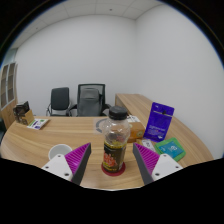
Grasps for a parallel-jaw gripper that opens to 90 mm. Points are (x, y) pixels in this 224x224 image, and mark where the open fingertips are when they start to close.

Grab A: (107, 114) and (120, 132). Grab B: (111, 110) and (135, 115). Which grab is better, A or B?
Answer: A

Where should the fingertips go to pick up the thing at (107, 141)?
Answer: [[101, 119], [132, 126]]

